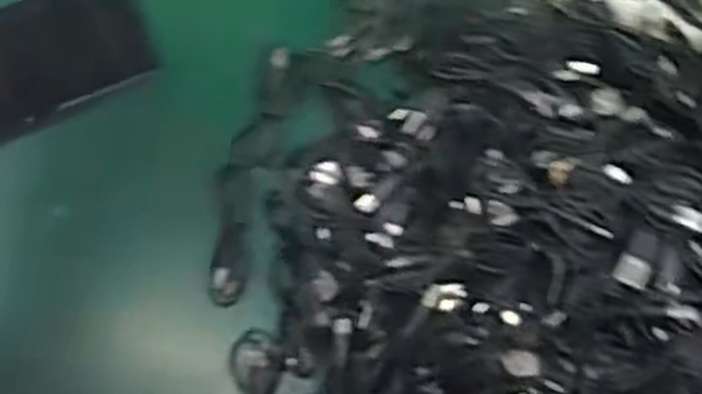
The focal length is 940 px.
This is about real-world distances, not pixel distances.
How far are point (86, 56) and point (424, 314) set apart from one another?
246mm

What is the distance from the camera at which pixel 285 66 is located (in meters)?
0.533

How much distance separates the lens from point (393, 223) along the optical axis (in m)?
0.503

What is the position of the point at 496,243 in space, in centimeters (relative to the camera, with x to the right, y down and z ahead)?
(7.4, 2.4, 48.6)

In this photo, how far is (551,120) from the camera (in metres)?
0.487

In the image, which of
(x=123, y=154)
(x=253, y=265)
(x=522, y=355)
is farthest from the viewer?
(x=123, y=154)

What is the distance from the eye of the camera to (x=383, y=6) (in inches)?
20.89

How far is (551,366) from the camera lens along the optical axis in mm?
467

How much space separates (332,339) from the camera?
50.5 centimetres

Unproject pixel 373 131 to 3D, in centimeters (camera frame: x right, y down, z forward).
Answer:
(1.2, -3.6, 51.6)

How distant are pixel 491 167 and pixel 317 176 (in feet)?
0.313

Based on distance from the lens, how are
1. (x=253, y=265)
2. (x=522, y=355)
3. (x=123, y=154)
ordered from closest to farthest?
(x=522, y=355) < (x=253, y=265) < (x=123, y=154)

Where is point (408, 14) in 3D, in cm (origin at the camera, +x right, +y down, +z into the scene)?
(3.2, -10.4, 52.9)

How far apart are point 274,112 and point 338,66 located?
46 millimetres

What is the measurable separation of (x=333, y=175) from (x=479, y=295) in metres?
0.102

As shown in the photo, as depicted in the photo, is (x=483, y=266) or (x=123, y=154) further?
(x=123, y=154)

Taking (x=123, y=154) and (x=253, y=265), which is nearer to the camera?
(x=253, y=265)

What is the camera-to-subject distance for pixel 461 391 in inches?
18.81

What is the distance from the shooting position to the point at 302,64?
1.757 feet

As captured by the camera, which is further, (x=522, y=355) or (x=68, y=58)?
(x=68, y=58)

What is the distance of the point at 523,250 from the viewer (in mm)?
484

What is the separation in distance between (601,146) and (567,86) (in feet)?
0.118

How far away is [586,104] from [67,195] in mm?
306
